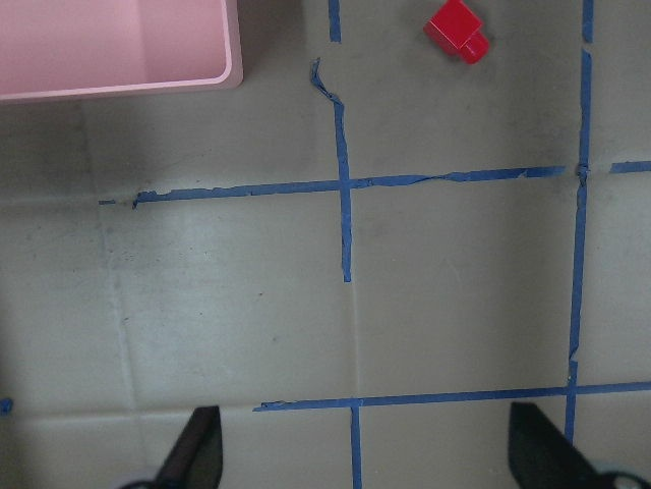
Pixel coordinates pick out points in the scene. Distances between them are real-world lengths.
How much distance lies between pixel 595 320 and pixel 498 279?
115 mm

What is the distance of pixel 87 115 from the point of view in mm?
462

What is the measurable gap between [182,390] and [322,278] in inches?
7.91

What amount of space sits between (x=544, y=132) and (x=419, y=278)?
18.8cm

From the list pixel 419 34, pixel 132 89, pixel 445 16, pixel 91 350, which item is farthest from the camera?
pixel 91 350

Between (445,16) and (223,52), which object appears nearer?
(445,16)

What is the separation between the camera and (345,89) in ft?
1.494

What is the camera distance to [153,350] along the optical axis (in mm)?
512

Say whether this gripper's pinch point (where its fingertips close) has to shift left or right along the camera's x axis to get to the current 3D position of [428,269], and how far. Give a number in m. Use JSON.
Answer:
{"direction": "right", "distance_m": 0.093}

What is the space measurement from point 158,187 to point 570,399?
495mm

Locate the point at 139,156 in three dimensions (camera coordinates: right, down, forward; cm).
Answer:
(-18.6, -8.7, 47.0)

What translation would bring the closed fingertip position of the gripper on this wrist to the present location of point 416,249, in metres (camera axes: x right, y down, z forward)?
(0.080, -0.053, 0.327)

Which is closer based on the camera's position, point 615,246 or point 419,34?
point 419,34

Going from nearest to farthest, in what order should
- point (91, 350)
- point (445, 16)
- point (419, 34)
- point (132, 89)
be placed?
point (132, 89), point (445, 16), point (419, 34), point (91, 350)

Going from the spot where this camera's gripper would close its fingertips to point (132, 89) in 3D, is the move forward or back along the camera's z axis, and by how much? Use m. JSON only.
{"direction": "forward", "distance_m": 0.198}

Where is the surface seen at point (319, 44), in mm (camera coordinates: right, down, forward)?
(-7, -189, 447)

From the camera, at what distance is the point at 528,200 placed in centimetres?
47.6

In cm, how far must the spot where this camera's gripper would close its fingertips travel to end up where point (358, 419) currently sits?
39.1

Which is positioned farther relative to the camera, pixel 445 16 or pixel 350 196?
pixel 350 196

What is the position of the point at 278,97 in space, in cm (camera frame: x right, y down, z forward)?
(-4.8, -14.2, 45.7)

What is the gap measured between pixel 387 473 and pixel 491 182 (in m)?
0.342

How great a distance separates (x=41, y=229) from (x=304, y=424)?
0.347 meters

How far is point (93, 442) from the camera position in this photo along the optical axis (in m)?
0.535

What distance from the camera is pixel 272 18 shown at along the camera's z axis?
1.454 ft

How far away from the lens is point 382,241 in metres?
0.486

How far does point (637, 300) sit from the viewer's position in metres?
0.496

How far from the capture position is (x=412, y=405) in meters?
0.522
